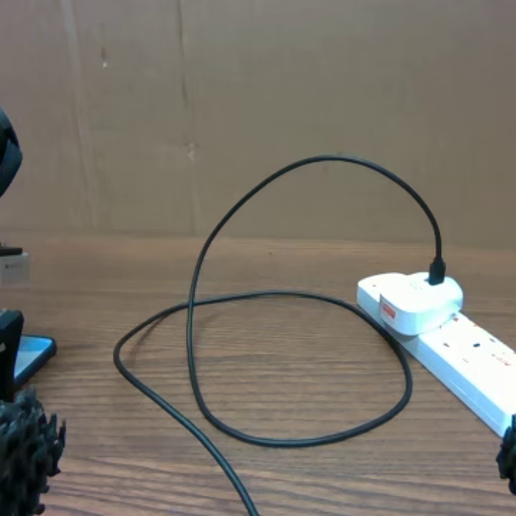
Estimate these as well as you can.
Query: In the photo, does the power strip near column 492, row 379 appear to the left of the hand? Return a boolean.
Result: false
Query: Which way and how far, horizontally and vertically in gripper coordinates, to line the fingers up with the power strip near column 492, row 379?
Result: 14.5 cm right and 15.3 cm down
